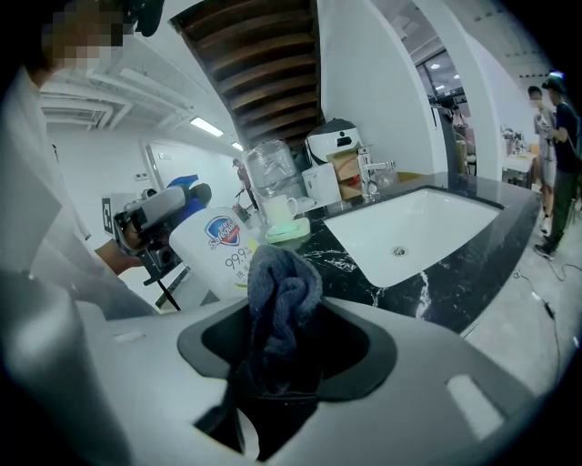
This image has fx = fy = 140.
Input: Looking at this photo, is the spot at pixel 353,148 farther from the camera than the spot at pixel 266,135? Format: JSON
Output: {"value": false}
Input: Measured from the camera, is the spot at pixel 296,149 farther than the spot at pixel 367,294? Format: JSON
Output: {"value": true}
Input: From where this photo was taken, how far away is the spot at pixel 326,267 in centimeters? Format: JSON
Output: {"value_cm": 21.1}
